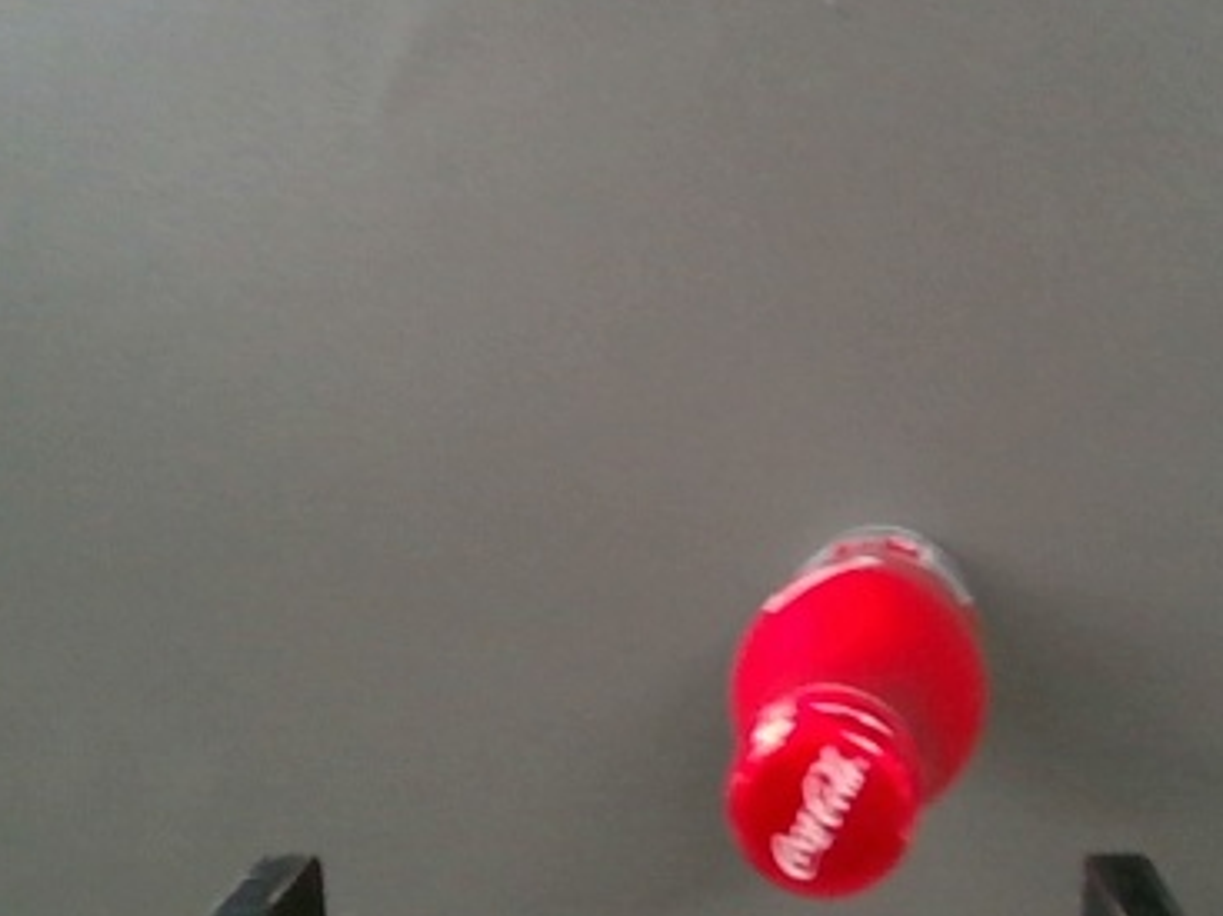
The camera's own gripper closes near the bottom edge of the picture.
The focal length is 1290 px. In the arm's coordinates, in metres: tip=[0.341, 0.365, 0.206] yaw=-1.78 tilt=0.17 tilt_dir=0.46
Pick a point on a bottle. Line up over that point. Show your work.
Bottle: at (851, 727)
Going straight down, the gripper lands at: (725, 815)
Gap right in the image ≈ 0.018 m
Gap up in the image ≈ 0.012 m
Image right, in the arm's axes = (cos(yaw), sin(yaw)) = (cos(-1.78), sin(-1.78)) = (-0.208, -0.978)
Image up, in the arm's axes = (-sin(yaw), cos(yaw)) = (0.978, -0.208)
Move = gap right × image right + gap up × image up = 0.018 × (-0.208, -0.978) + 0.012 × (0.978, -0.208) = (0.008, -0.020) m
Target = tip + move = (0.341, 0.365) + (0.008, -0.020) = (0.349, 0.345) m
Distance to move = √(0.008² + (-0.020)²) = 0.022 m
Already lined up (within 0.02 m)? 0.022 ≥ 0.02, so no
